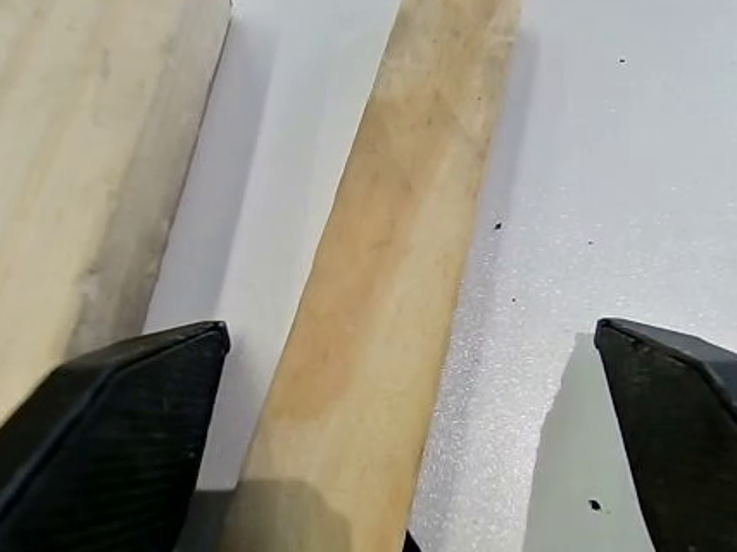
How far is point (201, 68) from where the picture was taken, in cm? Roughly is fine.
About 13cm.
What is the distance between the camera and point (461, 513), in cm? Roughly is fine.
About 9cm.
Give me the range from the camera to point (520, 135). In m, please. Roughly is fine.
About 0.13m.
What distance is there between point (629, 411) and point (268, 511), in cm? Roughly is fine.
About 6cm.
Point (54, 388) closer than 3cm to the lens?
No.
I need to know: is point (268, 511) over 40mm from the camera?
Yes.
